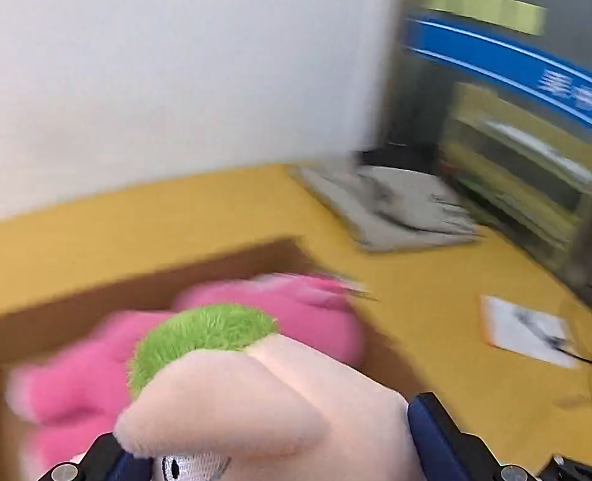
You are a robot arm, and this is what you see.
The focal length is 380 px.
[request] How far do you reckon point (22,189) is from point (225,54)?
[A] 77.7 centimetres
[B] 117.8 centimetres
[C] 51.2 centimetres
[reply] [C] 51.2 centimetres
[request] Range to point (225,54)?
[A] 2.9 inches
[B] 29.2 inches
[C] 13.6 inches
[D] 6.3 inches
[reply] [B] 29.2 inches
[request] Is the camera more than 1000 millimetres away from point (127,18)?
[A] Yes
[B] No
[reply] [B] No
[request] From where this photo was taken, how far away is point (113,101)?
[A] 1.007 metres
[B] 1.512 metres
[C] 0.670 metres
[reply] [C] 0.670 metres
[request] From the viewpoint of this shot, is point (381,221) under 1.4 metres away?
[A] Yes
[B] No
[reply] [A] Yes
